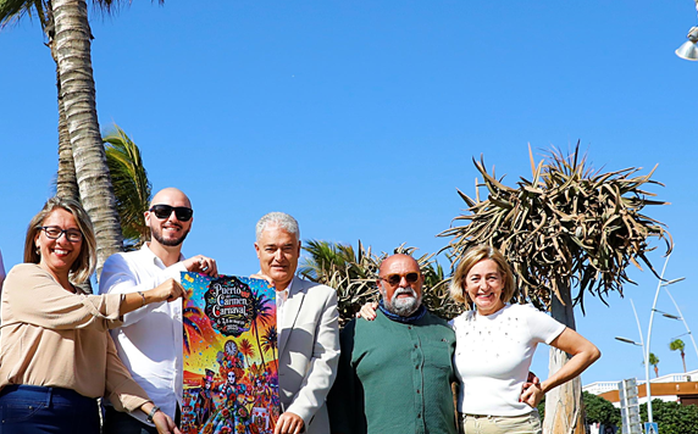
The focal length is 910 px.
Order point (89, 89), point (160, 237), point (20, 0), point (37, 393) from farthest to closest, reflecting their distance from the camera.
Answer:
point (20, 0) → point (89, 89) → point (160, 237) → point (37, 393)

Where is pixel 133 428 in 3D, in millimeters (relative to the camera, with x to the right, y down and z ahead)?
(-855, 841, 3529)

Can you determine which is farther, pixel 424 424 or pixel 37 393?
pixel 424 424

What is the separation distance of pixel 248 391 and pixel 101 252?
8.58 feet

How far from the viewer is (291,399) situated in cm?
397

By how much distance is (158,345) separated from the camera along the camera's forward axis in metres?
3.70

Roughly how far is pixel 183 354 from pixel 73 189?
10.7 metres

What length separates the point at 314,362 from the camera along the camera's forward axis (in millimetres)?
4005

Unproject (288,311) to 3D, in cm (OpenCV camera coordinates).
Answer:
(-27, 43, 405)

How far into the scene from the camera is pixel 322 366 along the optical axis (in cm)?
395

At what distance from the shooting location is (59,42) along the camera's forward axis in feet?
21.4

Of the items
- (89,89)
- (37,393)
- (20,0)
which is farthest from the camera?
(20,0)

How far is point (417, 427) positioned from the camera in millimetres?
3974

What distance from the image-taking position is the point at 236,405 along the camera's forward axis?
144 inches

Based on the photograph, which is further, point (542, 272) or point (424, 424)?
point (542, 272)

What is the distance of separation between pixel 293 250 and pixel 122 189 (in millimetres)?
13830

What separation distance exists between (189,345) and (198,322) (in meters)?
0.10

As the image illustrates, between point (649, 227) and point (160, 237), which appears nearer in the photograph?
point (160, 237)

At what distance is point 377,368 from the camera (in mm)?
4124

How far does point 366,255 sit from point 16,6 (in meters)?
6.92

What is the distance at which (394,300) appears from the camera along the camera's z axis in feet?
14.1

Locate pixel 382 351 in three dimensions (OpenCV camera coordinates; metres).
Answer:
(0.15, 0.62, 4.15)

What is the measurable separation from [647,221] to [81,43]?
4.27 m
